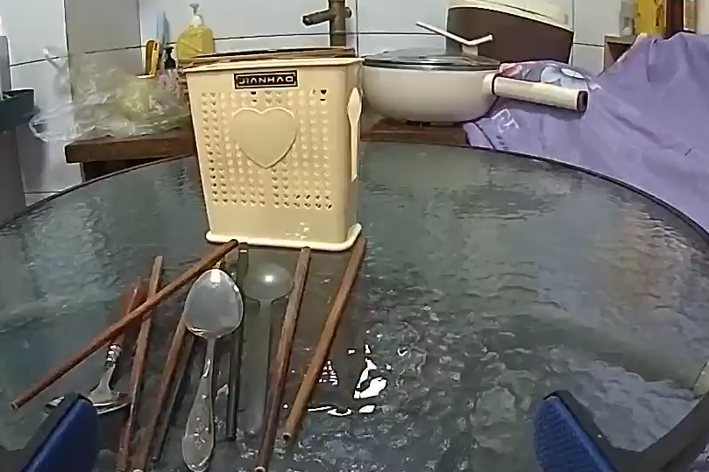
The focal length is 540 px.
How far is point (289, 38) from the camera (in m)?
1.341
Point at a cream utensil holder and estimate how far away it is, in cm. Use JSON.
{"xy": [272, 118], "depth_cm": 41.9}
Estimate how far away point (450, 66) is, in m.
0.927
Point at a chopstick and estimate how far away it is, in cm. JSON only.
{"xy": [116, 328], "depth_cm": 31.7}
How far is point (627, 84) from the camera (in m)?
1.002
